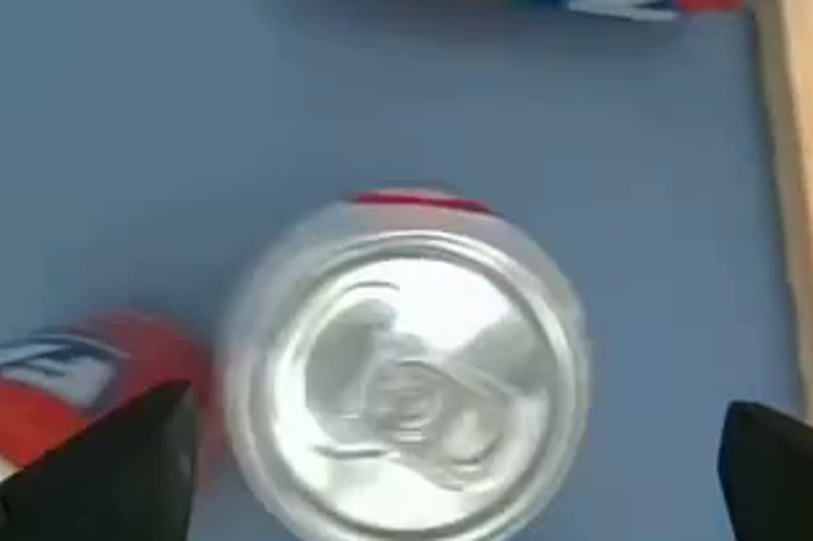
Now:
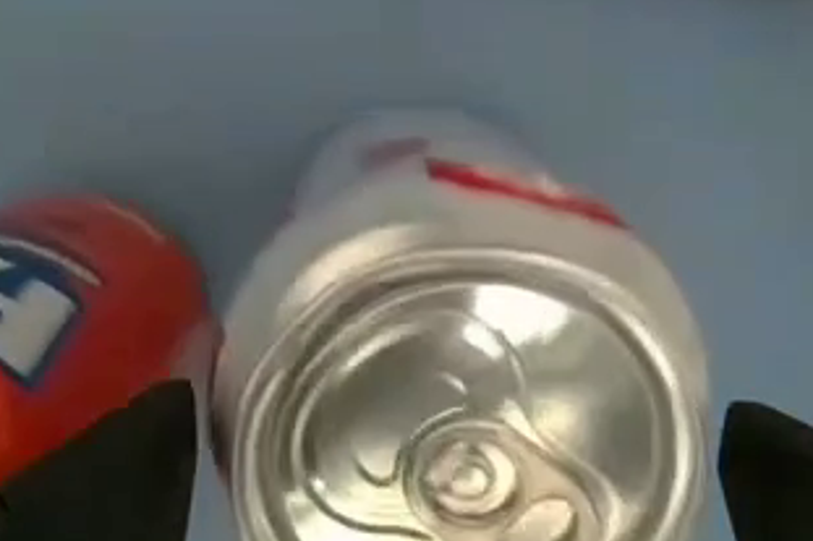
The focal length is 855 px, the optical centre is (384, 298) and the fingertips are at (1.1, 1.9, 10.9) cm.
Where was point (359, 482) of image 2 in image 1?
[331, 421]
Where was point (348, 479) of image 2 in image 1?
[323, 420]
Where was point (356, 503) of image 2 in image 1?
[332, 437]
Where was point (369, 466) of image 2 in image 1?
[337, 408]
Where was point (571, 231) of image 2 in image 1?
[452, 218]
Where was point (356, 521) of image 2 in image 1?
[334, 451]
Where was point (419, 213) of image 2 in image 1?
[343, 223]
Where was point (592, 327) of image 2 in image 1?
[484, 285]
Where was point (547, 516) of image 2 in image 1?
[476, 425]
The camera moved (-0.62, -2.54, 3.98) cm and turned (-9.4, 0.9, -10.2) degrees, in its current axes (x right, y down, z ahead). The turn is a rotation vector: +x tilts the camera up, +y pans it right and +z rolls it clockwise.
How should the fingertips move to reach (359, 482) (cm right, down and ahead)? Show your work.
Same point in image 1: (331, 421)
Lens distortion: small
With the camera's turn undone = (331, 421) rotated by (9.4, -0.9, 10.2) degrees = (310, 268)
Disparity in y = 268 - 482 = -214 px
Pixels from centre = 268 - 298 = -30 px
Depth = (focal length * move down - pixels from centre * move ahead) / disparity = (855 * (-2.54) - (-30) * 3.98) / (-214) = (-2171.7 - (-119.4)) / (-214) = -2052.3 / (-214) = 9.6 cm
Right of the camera = (x - centre x) * depth / focal length = (359 - 384) * 9.6 / 855 = -0.3 cm
Down from the camera = (y - centre y) * depth / focal length = (482 - 298) * 9.6 / 855 = 2.1 cm
Offset = (right, down, depth) - fingertips = (-0.3, 2.1, 9.6) - (1.1, 1.9, 10.9) = (-1.4, 0.2, -1.3) cm
Is that point where the fingertips would close? yes
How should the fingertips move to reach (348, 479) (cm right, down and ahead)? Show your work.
Same point in image 1: (323, 420)
Lens distortion: small
With the camera's turn undone = (323, 420) rotated by (9.4, -0.9, 10.2) degrees = (302, 266)
Disparity in y = 266 - 479 = -213 px
Pixels from centre = 266 - 298 = -32 px
Depth = (focal length * move down - pixels from centre * move ahead) / disparity = (855 * (-2.54) - (-32) * 3.98) / (-213) = (-2171.7 - (-127.36)) / (-213) = -2044.34 / (-213) = 9.6 cm
Right of the camera = (x - centre x) * depth / focal length = (348 - 384) * 9.6 / 855 = -0.4 cm
Down from the camera = (y - centre y) * depth / focal length = (479 - 298) * 9.6 / 855 = 2.0 cm
Offset = (right, down, depth) - fingertips = (-0.4, 2.0, 9.6) - (1.1, 1.9, 10.9) = (-1.5, 0.1, -1.3) cm
Is that point where the fingertips would close? yes
